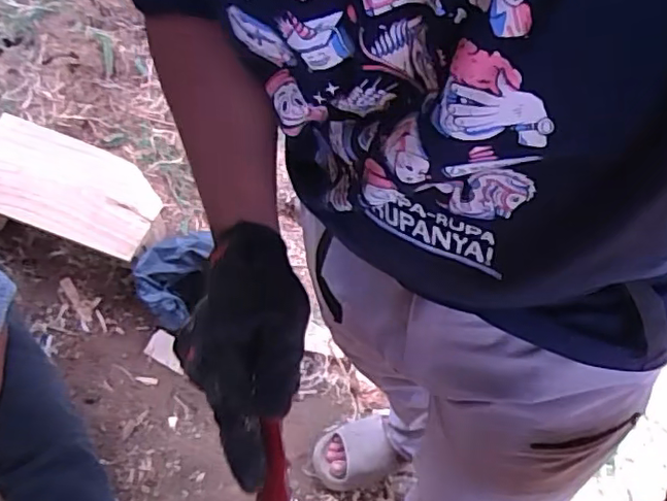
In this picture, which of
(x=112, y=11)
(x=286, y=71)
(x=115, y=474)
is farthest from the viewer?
(x=112, y=11)

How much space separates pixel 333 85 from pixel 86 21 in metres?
1.329

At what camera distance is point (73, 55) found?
54.92 inches

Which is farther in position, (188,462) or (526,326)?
(188,462)

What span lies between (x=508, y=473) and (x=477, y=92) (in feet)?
1.515

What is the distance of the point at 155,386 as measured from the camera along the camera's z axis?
1193mm

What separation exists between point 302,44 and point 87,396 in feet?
3.392

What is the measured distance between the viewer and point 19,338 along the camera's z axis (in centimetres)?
91.1

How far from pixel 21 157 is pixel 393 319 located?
0.902 metres

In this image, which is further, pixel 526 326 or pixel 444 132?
pixel 526 326

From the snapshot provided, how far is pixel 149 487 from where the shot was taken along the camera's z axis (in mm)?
1098

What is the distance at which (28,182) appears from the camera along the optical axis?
1151mm

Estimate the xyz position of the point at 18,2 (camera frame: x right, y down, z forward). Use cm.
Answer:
(-70.1, -55.3, 137.4)

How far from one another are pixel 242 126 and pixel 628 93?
0.330m

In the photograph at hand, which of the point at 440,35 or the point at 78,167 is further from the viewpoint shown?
the point at 78,167

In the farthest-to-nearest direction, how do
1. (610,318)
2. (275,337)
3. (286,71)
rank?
(610,318) > (275,337) > (286,71)

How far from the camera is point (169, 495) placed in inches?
43.26

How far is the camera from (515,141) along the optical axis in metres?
0.239

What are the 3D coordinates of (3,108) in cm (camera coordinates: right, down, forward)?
(-69.7, -30.1, 131.0)

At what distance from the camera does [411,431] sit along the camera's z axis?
3.777ft

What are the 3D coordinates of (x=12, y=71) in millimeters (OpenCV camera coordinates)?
(-695, -389, 1343)

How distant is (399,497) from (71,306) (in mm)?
756

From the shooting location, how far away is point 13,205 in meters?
1.141
